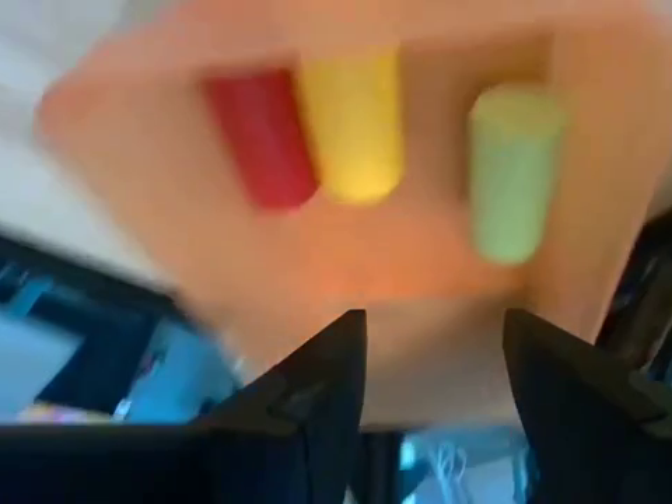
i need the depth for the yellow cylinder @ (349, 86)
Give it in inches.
4.7 inches
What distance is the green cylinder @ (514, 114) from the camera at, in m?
0.133 meters
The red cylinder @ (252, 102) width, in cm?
2.3 centimeters
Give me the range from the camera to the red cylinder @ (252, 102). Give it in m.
0.122 meters
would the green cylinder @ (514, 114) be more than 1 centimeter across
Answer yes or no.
yes
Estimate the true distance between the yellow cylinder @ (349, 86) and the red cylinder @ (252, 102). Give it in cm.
2.7 centimeters
